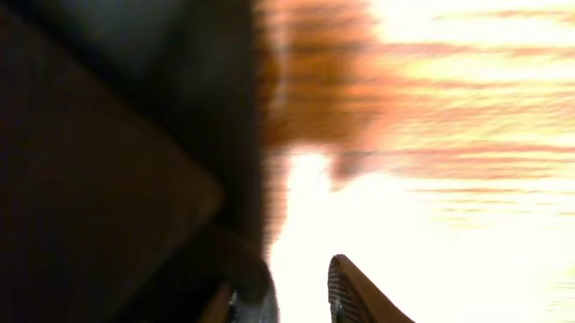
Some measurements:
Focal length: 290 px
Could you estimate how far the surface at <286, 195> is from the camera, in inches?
roughly 4.4 inches
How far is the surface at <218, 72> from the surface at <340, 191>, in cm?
roughly 5.9 centimetres
